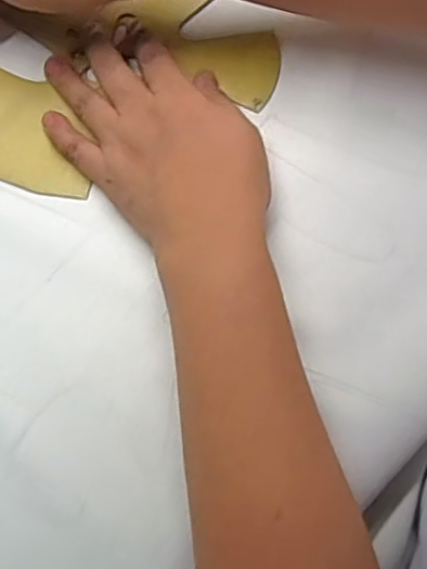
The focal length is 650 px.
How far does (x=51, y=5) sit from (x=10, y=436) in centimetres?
22.6

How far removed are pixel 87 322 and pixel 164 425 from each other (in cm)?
6.8

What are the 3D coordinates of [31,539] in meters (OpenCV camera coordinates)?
(-0.090, 0.124, 0.320)

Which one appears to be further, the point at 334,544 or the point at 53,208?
the point at 53,208

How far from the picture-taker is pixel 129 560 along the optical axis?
1.038 ft

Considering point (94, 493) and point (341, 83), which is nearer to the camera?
point (94, 493)

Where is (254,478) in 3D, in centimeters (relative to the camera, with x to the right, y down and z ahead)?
(1.6, 8.0, 27.7)

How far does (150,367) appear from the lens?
1.128 feet

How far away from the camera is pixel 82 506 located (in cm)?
32.4

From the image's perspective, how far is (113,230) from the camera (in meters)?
0.365

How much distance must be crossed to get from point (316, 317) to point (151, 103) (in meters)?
0.146

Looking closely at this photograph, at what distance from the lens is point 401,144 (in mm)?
383

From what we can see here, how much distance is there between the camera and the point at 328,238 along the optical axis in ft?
1.209

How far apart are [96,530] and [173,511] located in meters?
0.039

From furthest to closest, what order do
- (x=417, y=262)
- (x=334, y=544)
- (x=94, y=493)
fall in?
(x=417, y=262)
(x=94, y=493)
(x=334, y=544)

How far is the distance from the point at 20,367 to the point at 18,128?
0.142 meters

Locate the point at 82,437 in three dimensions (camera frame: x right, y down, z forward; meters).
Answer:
(-0.068, 0.078, 0.335)

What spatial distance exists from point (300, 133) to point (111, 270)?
0.451 ft

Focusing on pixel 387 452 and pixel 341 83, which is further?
pixel 341 83

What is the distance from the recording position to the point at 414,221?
0.371 m

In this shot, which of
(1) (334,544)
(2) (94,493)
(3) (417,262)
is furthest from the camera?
(3) (417,262)

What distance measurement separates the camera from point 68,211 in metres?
0.367

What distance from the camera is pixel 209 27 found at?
0.401 meters
